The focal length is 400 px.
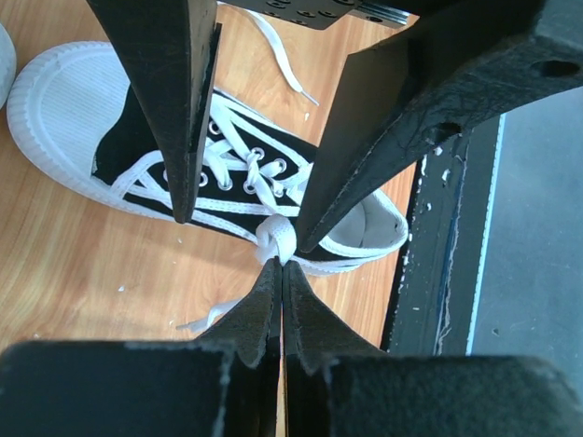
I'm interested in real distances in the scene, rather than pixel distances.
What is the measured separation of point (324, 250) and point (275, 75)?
0.15 metres

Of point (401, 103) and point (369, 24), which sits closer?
point (401, 103)

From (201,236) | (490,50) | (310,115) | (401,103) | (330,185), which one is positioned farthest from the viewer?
(310,115)

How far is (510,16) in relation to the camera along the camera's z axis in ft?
0.21

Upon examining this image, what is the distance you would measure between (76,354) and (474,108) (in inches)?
3.43

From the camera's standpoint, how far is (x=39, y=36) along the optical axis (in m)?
0.23

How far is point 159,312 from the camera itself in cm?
26.4

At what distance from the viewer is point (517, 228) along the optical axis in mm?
507

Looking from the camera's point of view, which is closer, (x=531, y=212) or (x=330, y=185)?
(x=330, y=185)

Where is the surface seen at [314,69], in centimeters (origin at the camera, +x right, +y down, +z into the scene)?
(2.0, -12.6, 34.2)

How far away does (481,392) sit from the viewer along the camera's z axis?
3.3 cm

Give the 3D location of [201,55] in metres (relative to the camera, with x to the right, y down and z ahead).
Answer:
(-0.021, -0.039, 0.096)

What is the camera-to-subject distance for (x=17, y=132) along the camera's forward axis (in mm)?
202

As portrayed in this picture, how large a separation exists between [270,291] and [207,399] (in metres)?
0.08

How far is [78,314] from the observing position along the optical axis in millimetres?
237

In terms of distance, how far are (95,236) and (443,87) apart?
224 millimetres

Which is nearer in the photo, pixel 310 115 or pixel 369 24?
pixel 310 115

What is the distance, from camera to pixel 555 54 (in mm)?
63

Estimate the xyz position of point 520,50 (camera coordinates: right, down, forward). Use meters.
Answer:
(0.037, -0.027, 0.065)

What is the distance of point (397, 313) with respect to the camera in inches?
15.29

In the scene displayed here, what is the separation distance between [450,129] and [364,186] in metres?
0.03

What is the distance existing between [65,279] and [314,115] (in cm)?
22.2

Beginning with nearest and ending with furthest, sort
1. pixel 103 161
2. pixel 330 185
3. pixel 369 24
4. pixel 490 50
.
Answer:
1. pixel 490 50
2. pixel 330 185
3. pixel 103 161
4. pixel 369 24
